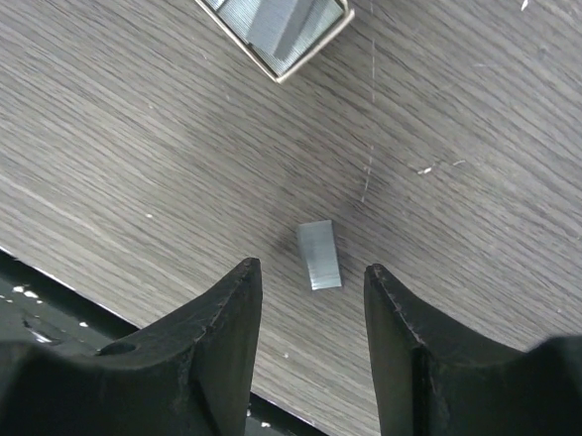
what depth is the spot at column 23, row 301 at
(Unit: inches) 7.1 inches
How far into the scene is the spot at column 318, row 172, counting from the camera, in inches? 5.8 inches
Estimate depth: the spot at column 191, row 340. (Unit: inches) 3.2 inches
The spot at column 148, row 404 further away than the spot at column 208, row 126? No
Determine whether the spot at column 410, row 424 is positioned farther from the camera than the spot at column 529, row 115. No
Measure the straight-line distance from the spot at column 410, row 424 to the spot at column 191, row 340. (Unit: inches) 1.7 inches
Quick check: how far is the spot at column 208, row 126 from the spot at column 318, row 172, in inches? 1.6 inches
